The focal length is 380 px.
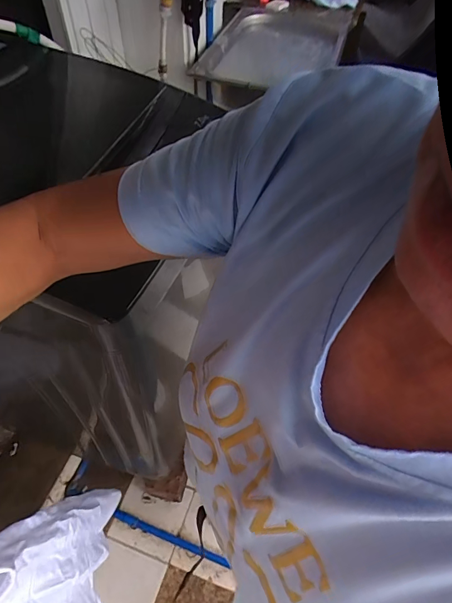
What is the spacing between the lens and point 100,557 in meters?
0.707

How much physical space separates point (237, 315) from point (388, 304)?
0.349ft

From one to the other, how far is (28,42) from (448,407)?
90.9 centimetres

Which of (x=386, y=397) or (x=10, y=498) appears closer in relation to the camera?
(x=386, y=397)

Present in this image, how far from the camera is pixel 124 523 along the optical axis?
1.118 metres

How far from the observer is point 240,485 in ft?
0.806

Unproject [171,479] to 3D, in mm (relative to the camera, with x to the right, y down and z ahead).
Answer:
(-158, 518, 1123)

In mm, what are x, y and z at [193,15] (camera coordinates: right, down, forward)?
(-96, -858, 1145)

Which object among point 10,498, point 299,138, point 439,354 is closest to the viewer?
point 439,354

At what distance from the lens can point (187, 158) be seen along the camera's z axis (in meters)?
0.250

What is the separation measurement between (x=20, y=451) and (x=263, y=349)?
121.5 cm

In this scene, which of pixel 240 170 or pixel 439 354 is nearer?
pixel 439 354

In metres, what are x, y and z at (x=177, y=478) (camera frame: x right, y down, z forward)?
(-0.143, 0.519, 1.133)

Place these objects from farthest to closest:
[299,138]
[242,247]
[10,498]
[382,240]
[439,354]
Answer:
[10,498], [242,247], [299,138], [382,240], [439,354]

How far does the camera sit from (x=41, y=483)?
1172 millimetres

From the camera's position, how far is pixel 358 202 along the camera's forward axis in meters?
0.192

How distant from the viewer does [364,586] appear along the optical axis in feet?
0.585

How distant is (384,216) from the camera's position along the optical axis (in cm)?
18.3

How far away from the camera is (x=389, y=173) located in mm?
186

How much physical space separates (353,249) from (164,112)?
59.9 cm

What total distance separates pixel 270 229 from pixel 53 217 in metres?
0.184

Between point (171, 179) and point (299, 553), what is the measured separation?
234 millimetres
